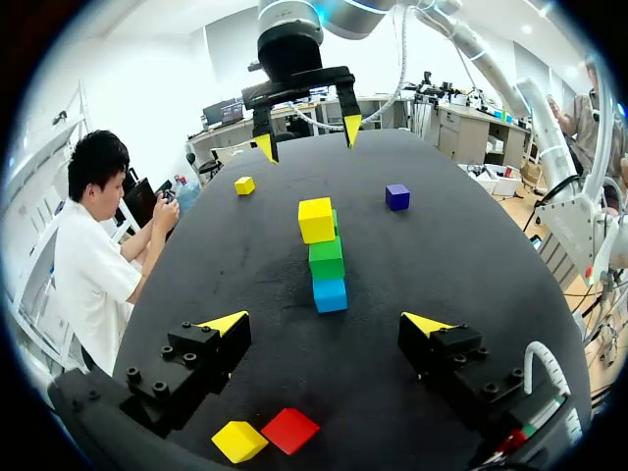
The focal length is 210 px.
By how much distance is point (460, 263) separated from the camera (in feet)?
0.724

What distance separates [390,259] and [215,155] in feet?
5.612

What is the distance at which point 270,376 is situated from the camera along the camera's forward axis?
0.160m

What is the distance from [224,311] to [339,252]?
15.8 cm

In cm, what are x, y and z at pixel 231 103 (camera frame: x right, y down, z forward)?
(-127.9, -188.6, 218.3)

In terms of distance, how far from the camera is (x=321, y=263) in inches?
7.29

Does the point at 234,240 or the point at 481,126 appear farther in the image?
the point at 481,126

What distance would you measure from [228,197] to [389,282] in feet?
1.286

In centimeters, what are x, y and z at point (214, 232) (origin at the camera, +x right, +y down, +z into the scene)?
(-20.2, -1.5, 34.4)

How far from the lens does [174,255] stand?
12.28 inches

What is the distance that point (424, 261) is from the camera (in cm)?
23.4

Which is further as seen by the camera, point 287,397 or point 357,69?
point 357,69

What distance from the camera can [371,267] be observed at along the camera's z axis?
0.242 m

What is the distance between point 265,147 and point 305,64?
0.118 metres

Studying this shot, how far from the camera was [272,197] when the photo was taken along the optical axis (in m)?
0.398

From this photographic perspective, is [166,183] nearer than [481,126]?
No

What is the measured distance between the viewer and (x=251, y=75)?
2.197m

